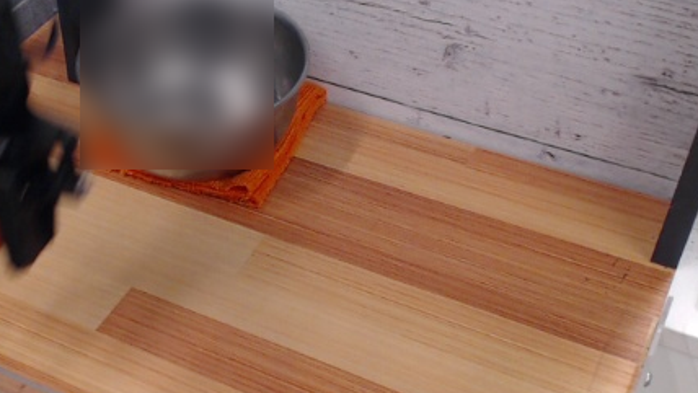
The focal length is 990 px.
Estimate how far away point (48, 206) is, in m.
0.409
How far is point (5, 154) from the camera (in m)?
0.377
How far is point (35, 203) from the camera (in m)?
0.387
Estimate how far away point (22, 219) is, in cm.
38.4
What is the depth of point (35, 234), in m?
0.409
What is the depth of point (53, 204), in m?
0.407
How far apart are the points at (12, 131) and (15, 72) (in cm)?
3.3
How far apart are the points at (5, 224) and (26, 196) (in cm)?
1.7
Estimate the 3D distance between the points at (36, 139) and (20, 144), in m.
0.007
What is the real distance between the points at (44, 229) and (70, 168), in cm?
4.9
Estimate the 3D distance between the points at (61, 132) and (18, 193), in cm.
3.0
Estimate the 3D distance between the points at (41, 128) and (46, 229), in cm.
6.0
